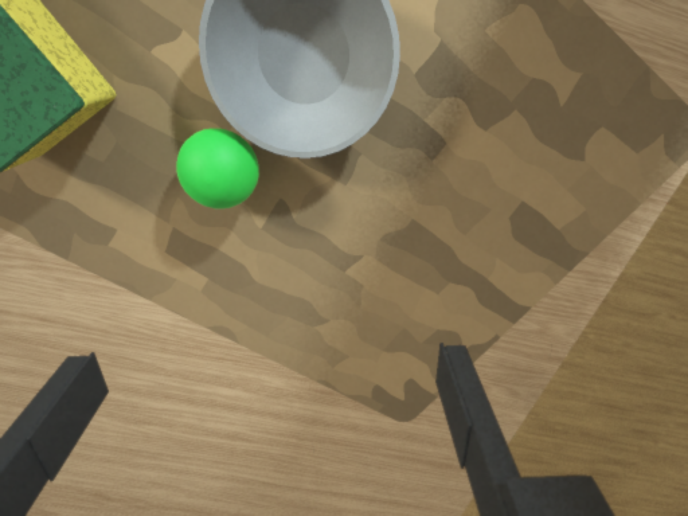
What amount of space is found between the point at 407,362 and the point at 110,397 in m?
0.235

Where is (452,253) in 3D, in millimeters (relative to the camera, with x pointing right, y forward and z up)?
(72, 282, 3)

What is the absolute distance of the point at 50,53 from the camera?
0.640 ft

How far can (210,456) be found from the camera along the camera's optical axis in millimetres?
370

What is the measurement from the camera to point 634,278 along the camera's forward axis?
111.2 centimetres

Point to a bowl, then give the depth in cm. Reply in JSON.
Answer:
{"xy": [300, 69], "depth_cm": 22.4}

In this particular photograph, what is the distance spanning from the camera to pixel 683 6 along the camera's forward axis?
0.219 m

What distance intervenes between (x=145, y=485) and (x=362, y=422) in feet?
0.689

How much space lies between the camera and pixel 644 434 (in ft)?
4.578

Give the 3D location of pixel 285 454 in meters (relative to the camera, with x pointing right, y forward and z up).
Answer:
(-0.051, 0.371, -0.172)

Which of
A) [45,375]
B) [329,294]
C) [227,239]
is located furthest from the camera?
[45,375]

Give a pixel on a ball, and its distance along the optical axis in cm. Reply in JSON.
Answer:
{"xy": [218, 168], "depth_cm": 21.0}

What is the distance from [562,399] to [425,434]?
1.161 metres

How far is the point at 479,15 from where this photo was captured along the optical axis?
8.58 inches

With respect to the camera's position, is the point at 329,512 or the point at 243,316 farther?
the point at 329,512

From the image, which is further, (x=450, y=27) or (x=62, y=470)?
(x=62, y=470)

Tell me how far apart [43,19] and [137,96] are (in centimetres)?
5.0

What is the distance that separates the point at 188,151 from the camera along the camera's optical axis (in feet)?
0.695

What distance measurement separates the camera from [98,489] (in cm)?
38.7
